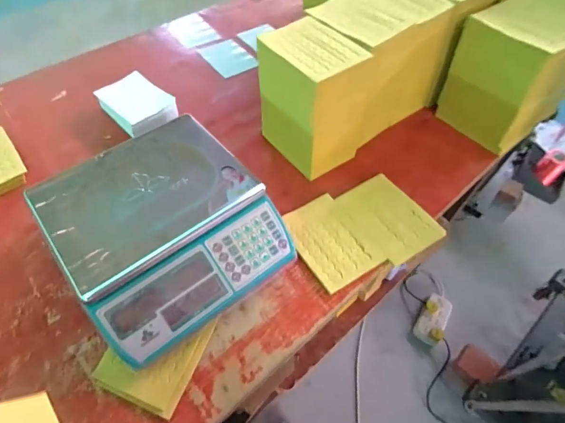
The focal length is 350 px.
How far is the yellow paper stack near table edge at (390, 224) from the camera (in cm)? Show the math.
Edges: (351, 188), (423, 250)
Physical span ≈ 16.9 cm
Apparent span = √((423 − 351)² + (250 − 188)²) = 95 px
Distance from the camera = focal length × physical span ÷ apparent span = 350 × 16.9 ÷ 95 = 62.3 cm
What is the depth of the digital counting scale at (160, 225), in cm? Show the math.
Edges: (70, 285), (266, 188)
Physical span ≈ 34.3 cm
Apparent span = √((266 − 70)² + (285 − 188)²) = 219 px
Distance from the camera = focal length × physical span ÷ apparent span = 350 × 34.3 ÷ 219 = 54.8 cm
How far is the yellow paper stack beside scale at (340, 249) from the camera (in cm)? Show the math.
Edges: (305, 204), (359, 277)
Physical span ≈ 15.5 cm
Apparent span = √((359 − 305)² + (277 − 204)²) = 91 px
Distance from the camera = focal length × physical span ÷ apparent span = 350 × 15.5 ÷ 91 = 59.6 cm
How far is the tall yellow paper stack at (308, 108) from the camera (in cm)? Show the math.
Edges: (312, 17), (312, 179)
Physical span ≈ 30.3 cm
Apparent span = 179 − 17 = 162 px
Distance from the camera = focal length × physical span ÷ apparent span = 350 × 30.3 ÷ 162 = 65.5 cm
